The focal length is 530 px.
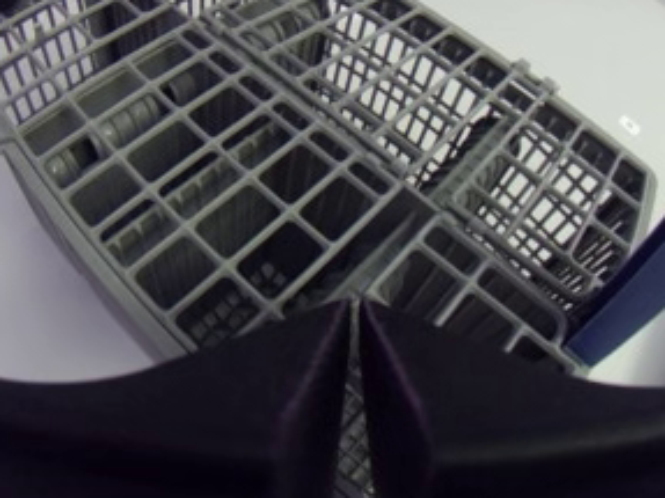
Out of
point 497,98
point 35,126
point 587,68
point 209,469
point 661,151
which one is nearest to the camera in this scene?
point 209,469

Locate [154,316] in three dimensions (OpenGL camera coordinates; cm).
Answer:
(-3.9, -1.6, -11.2)

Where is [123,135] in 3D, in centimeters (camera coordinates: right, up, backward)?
(-6.0, 3.1, -14.1)

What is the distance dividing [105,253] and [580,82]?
14.72 inches

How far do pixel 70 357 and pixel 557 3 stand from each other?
474 mm

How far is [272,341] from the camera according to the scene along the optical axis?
78mm

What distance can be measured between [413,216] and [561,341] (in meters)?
0.049

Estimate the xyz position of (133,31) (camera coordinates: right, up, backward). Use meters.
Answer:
(-0.067, 0.070, -0.154)

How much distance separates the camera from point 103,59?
15.2 cm

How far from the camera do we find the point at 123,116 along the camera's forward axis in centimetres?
14.1

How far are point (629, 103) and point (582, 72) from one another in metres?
0.046

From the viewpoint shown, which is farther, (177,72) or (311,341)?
(177,72)

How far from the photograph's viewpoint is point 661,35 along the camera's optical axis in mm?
435

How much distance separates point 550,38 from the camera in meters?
0.387

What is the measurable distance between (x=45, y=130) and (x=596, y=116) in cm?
35.8

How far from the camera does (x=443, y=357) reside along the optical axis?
0.228 ft

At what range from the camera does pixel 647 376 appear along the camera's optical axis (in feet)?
0.828

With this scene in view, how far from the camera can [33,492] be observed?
3.9cm

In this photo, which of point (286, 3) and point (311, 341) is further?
point (286, 3)

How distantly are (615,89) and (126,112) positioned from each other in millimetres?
380

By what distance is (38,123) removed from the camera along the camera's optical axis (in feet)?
0.421

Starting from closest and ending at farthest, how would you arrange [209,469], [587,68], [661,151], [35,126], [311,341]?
[209,469] < [311,341] < [35,126] < [661,151] < [587,68]

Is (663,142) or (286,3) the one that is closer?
(286,3)
